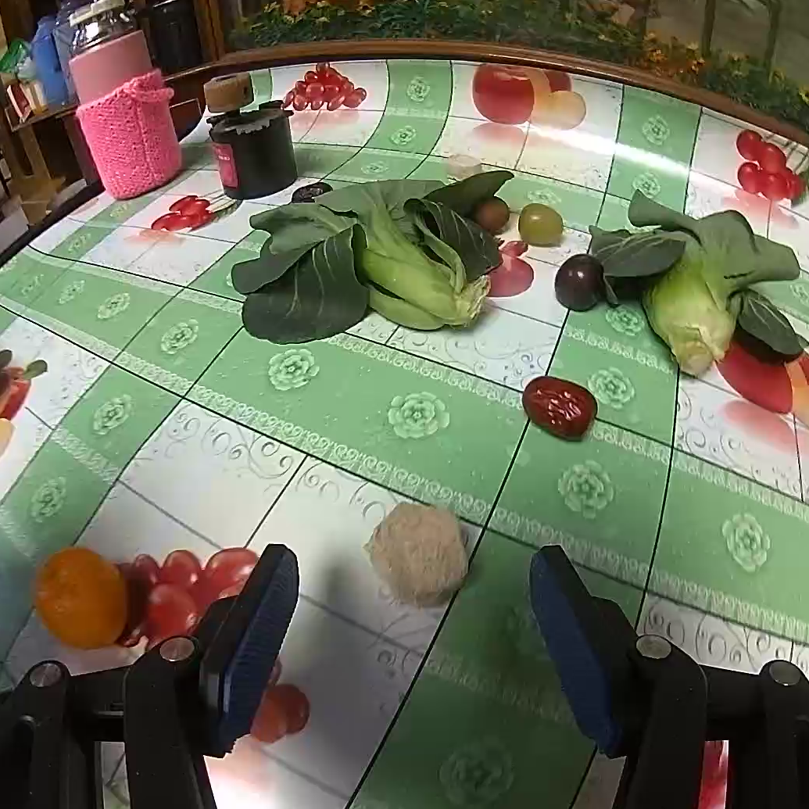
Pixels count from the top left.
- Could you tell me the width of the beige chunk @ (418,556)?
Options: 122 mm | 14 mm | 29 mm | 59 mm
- 29 mm
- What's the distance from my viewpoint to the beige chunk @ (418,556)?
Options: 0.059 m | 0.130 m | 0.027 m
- 0.130 m
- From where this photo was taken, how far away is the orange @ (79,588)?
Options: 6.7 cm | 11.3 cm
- 11.3 cm
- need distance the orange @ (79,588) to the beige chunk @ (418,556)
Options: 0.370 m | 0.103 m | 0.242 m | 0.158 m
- 0.103 m
